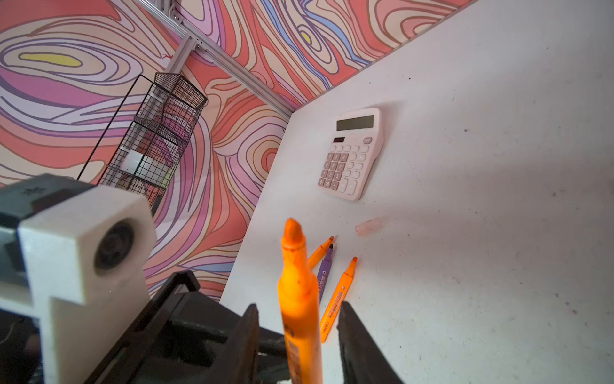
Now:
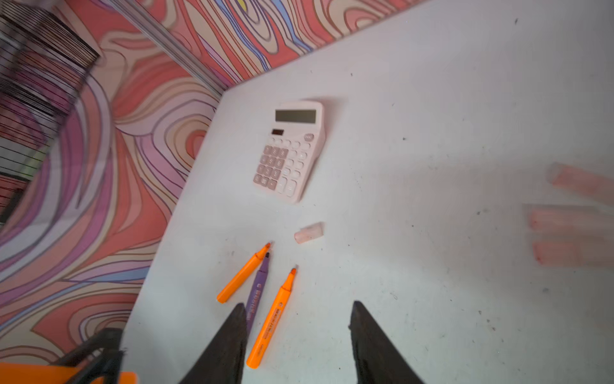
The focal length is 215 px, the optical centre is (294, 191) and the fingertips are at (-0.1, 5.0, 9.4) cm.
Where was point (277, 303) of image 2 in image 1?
[340, 287]
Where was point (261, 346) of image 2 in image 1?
[327, 323]
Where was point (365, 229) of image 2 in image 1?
[426, 220]
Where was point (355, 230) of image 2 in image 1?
[415, 221]
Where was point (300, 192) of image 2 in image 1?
[360, 190]
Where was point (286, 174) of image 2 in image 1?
[347, 175]
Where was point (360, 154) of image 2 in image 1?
[419, 150]
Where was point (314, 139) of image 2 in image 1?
[372, 141]
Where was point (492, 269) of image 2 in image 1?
[572, 251]
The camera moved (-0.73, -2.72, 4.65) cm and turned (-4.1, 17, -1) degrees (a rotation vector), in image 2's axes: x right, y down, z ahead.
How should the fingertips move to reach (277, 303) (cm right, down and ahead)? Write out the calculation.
Match in image 1: (340, 287)
Lens distortion: small
Corrected for the turn = (340, 287) rotated by (4.1, -17, 1) degrees = (274, 268)
Disparity in y = 268 - 303 = -35 px
Pixels from centre = 268 - 191 = 77 px
Depth = (focal length · move down - pixels from centre · move ahead) / disparity = (215 · (-2.72) - 77 · 4.65) / (-35) = (-584.8 - 358.05) / (-35) = -942.85 / (-35) = 26.9 cm
Right of the camera ≈ -2.2 cm
Down from the camera ≈ 13.1 cm
From the fingertips = (right, down, depth) - fingertips = (-2.2, 13.1, 26.9) - (-0.1, 5.0, 9.4) = (-2.1, 8.1, 17.5) cm
Is that point where the fingertips would close? no
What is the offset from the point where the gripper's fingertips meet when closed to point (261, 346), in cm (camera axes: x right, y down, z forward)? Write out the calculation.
Match in image 1: (327, 323)
Lens distortion: small
Corrected for the turn = (327, 323) rotated by (4.1, -17, 1) degrees = (261, 303)
Disparity in y = 303 - 346 = -43 px
Pixels from centre = 303 - 191 = 112 px
Depth = (focal length · move down - pixels from centre · move ahead) / disparity = (215 · (-2.72) - 112 · 4.65) / (-43) = (-584.8 - 520.8) / (-43) = -1105.6 / (-43) = 25.7 cm
Right of the camera ≈ -3.9 cm
Down from the camera ≈ 17.4 cm
From the fingertips = (right, down, depth) - fingertips = (-3.9, 17.4, 25.7) - (-0.1, 5.0, 9.4) = (-3.8, 12.4, 16.3) cm
Is that point where the fingertips would close? no
